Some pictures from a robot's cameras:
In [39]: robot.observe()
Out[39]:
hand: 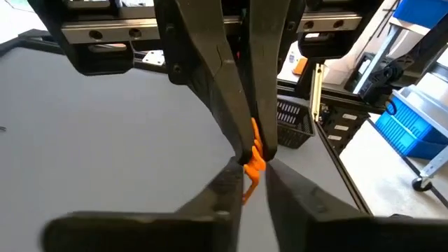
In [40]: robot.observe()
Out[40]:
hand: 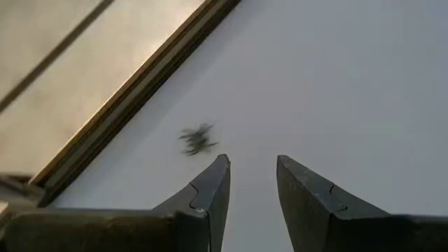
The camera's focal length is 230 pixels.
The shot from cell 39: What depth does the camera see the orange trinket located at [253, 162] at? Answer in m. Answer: 0.09 meters.
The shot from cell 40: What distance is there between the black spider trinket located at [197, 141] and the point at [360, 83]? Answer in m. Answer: 0.16 meters.
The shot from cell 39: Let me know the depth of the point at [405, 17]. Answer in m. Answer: 1.92 meters.
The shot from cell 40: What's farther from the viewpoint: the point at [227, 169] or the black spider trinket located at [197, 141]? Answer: The black spider trinket located at [197, 141].
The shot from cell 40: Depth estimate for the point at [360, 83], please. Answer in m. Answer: 0.21 meters.
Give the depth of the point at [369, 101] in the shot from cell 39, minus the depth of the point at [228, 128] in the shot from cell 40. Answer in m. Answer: 0.47 meters.
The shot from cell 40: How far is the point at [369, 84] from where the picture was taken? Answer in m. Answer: 0.21 meters.
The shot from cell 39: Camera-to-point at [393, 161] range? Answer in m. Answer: 1.93 meters.
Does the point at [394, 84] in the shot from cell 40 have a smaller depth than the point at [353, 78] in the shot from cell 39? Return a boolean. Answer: True
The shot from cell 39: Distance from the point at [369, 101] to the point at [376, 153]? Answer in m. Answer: 1.60 meters.
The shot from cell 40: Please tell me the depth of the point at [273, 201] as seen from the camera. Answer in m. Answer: 0.19 meters.
